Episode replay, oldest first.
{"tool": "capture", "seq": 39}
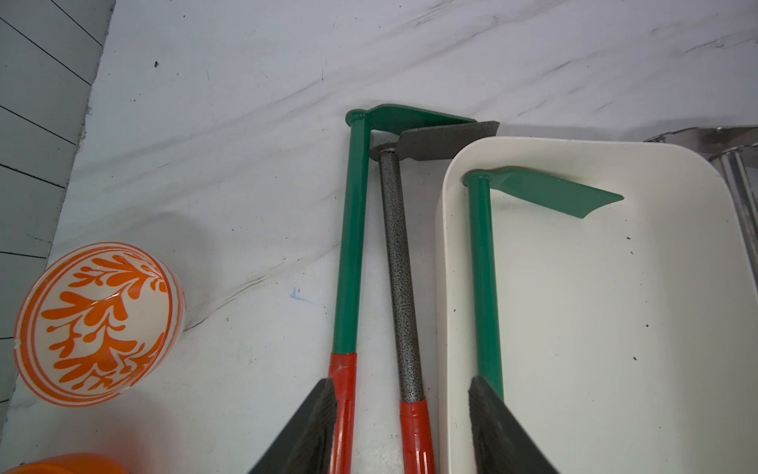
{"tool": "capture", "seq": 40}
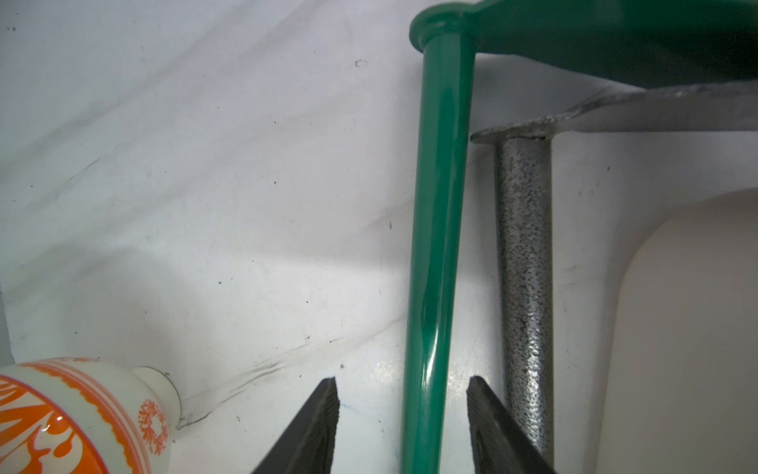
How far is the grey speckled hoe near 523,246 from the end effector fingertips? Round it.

3 in

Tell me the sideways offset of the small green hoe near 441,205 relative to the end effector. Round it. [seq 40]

1 in to the right

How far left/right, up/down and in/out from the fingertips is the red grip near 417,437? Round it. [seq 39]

1 in to the right, 6 in down, 3 in forward

